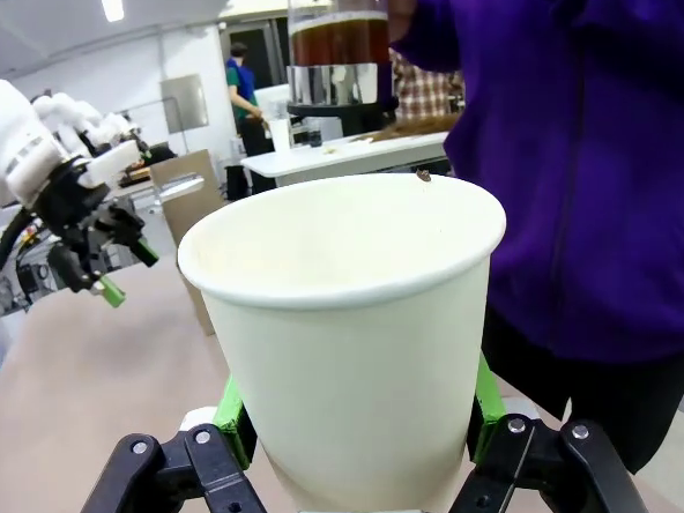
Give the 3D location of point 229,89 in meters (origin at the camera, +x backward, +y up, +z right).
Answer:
(-4.043, 1.738, -1.165)

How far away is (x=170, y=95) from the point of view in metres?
5.472

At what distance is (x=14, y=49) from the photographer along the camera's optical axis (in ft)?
11.358

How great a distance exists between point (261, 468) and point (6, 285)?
2.288 metres

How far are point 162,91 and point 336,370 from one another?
20.982 feet

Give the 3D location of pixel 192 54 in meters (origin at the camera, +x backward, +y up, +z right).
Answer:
(-5.434, 2.967, -2.185)

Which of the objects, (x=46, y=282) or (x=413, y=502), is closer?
(x=413, y=502)

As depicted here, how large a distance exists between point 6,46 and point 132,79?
206.9 centimetres

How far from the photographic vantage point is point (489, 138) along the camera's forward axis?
37.4 centimetres

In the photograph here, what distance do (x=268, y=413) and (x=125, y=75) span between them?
6.428m

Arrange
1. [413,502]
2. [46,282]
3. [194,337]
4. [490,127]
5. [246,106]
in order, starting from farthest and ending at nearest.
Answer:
[246,106], [46,282], [194,337], [490,127], [413,502]

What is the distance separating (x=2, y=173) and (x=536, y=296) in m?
0.600

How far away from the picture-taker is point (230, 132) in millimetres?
6021

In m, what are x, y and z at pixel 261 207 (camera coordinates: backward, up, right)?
(-0.130, 0.015, -0.025)

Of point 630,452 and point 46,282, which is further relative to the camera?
point 46,282

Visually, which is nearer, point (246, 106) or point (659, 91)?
point (659, 91)

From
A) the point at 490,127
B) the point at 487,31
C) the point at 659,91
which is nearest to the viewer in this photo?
the point at 659,91

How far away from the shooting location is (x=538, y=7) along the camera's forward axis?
0.258 metres

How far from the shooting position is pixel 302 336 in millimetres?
73

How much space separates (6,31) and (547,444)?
16.868ft

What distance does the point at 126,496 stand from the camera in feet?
0.238

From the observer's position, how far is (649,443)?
0.386 metres

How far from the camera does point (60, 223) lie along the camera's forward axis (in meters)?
0.407
